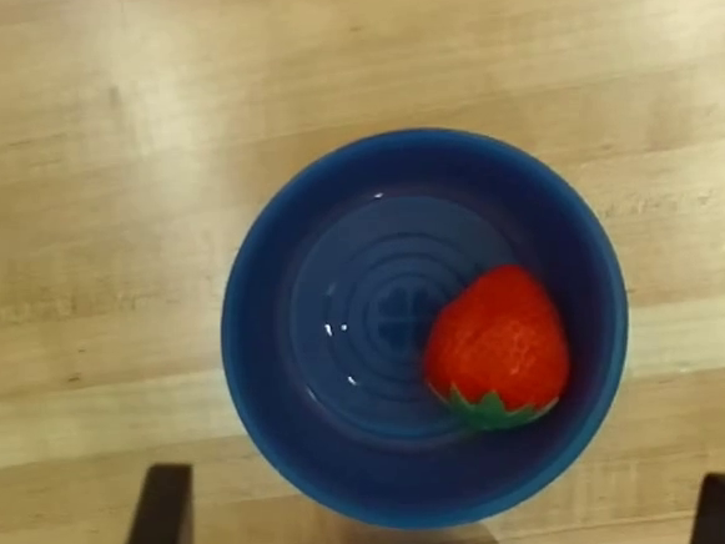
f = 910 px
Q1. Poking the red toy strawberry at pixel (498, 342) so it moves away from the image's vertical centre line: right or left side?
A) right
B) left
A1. B) left

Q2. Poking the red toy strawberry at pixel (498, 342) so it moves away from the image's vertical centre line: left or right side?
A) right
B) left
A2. B) left

